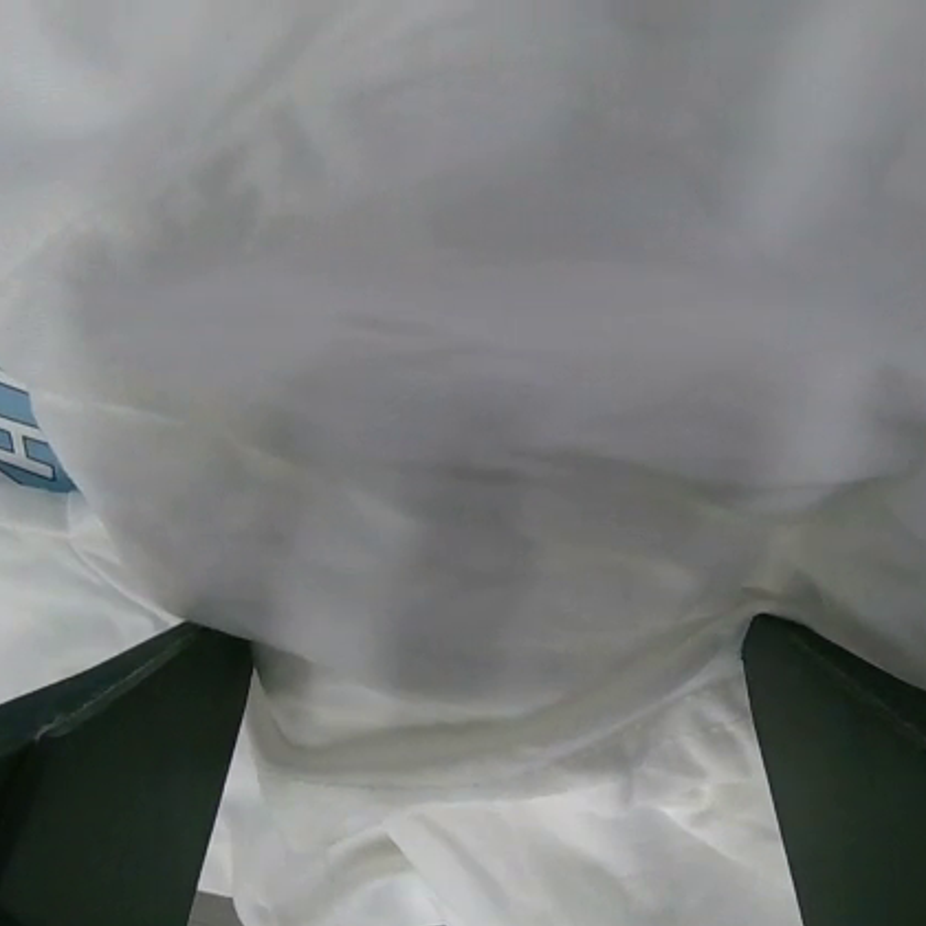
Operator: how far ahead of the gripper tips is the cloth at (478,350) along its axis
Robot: 0.011 m
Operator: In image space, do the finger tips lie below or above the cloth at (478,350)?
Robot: below
